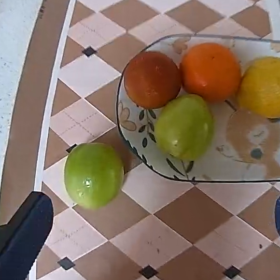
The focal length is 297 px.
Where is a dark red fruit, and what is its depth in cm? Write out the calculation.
Position in the image: (151, 79)
Opposite edges: (131, 59), (171, 100)
Size in the image = √((171 − 131)² + (100 − 59)²) = 57 px
Actual size ≈ 5.3 cm
Distance from the camera = focal length × actual size / size in the image = 297 × 5.3 / 57 = 27.6 cm
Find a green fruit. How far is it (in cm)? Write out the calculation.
Position in the image: (184, 125)
Opposite edges: (171, 157), (200, 96)
Size in the image = √((200 − 171)² + (157 − 96)²) = 68 px
Actual size ≈ 6.0 cm
Distance from the camera = focal length × actual size / size in the image = 297 × 6.0 / 68 = 26.2 cm
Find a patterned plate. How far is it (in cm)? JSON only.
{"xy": [257, 163], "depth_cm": 28.5}
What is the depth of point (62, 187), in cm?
28.7
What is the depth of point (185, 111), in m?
0.257
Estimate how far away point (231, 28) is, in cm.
35.6
